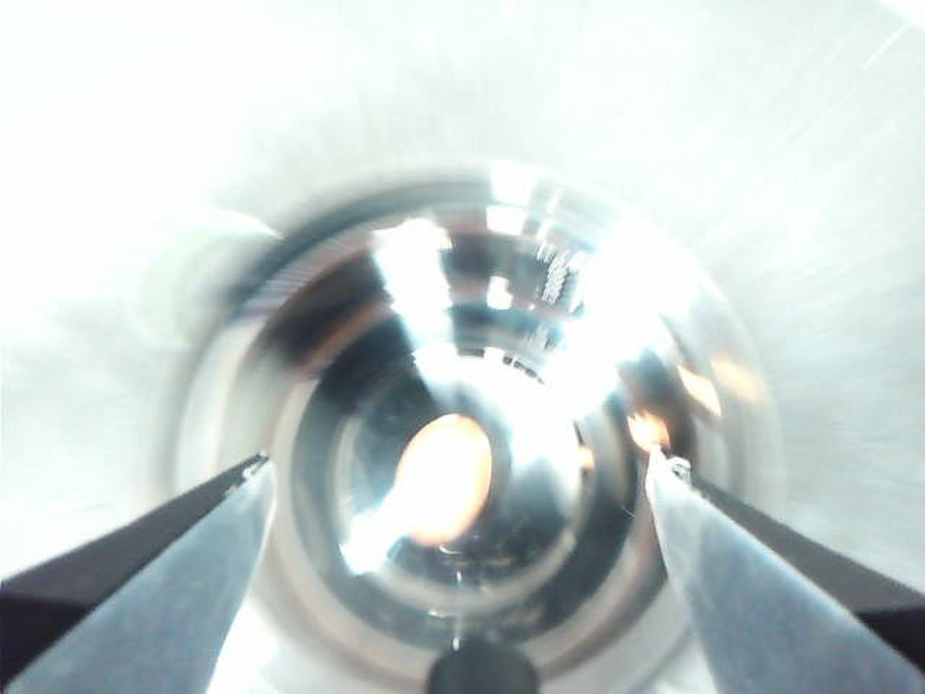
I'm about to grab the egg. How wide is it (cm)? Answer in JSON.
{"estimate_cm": 5.0}
